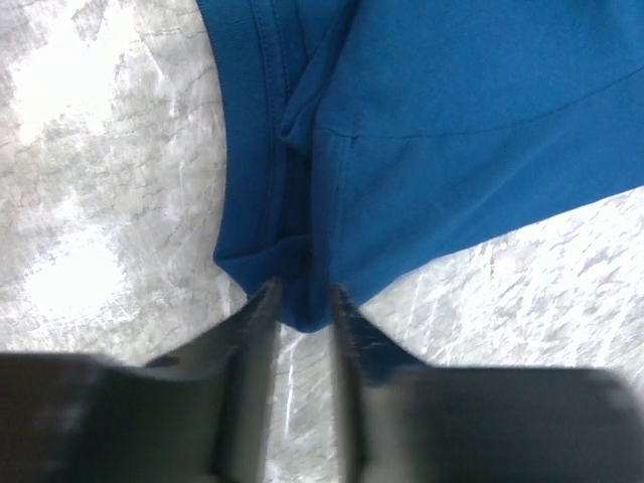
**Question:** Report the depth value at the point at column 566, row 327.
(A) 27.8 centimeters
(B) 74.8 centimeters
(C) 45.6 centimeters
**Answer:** (A)

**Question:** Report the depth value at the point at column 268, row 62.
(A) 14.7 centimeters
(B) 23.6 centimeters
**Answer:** (A)

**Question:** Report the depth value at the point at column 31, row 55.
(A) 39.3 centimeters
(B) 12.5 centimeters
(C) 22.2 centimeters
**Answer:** (B)

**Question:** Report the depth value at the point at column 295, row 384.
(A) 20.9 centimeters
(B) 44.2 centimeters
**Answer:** (A)

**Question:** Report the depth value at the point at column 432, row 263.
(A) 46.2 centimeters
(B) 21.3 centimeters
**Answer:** (B)

